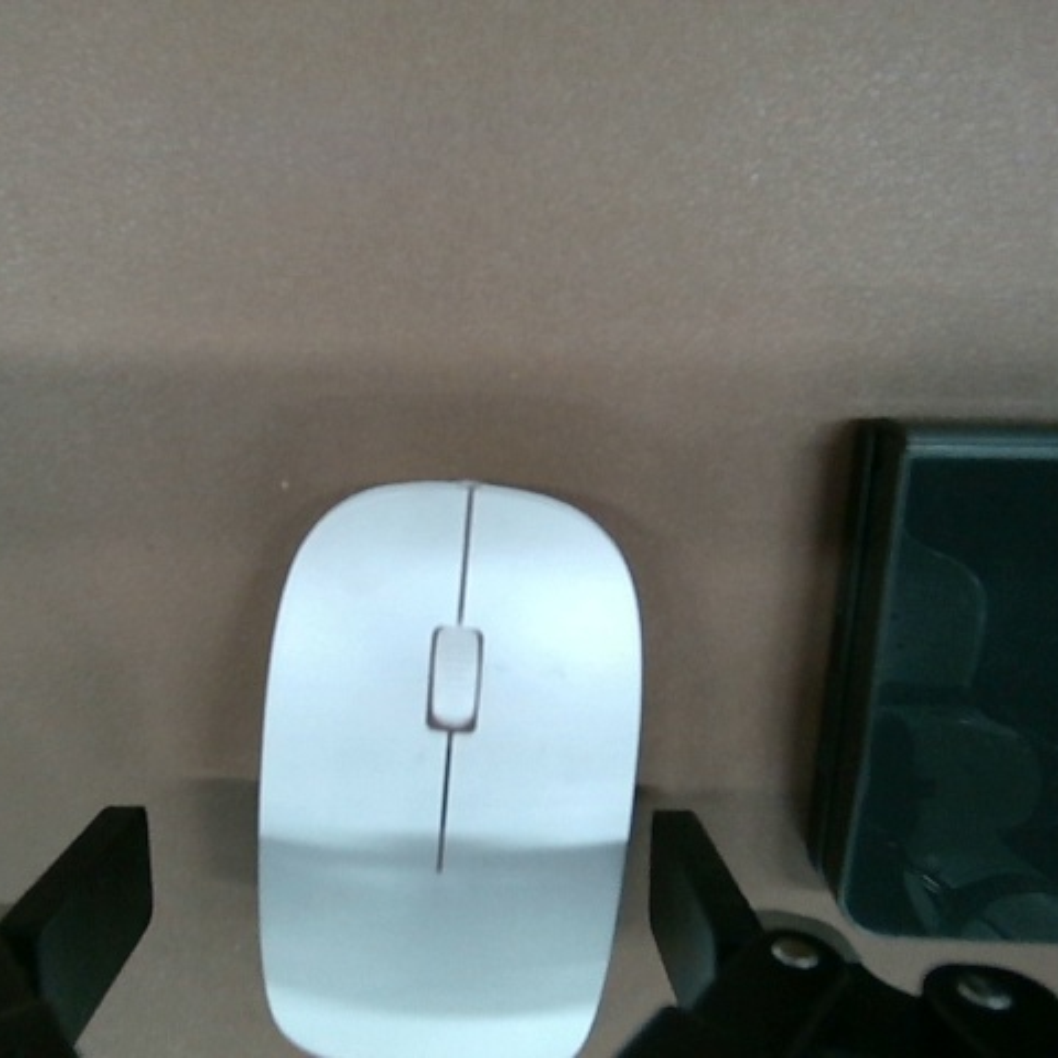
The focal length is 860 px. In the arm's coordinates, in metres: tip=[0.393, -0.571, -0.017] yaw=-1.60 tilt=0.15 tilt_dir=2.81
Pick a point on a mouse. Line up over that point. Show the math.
Mouse: pixel (455, 673)
Going straight down, the gripper lands at: (400, 861)
Gap right in the image ≈ 0.013 m
Gap up in the image ≈ 0.051 m
Image right, in the arm's axes = (cos(yaw), sin(yaw)) = (cos(-1.60), sin(-1.60)) = (-0.029, -1.000)
Image up, in the arm's axes = (-sin(yaw), cos(yaw)) = (1.000, -0.029)
Move = gap right × image right + gap up × image up = 0.013 × (-0.029, -1.000) + 0.051 × (1.000, -0.029) = (0.051, -0.014) m
Goal = tip + move = (0.393, -0.571) + (0.051, -0.014) = (0.444, -0.585) m
Distance to move = √(0.051² + (-0.014)²) = 0.053 m
Lined up before moving (within 0.02 m)? 0.053 ≥ 0.02, so no
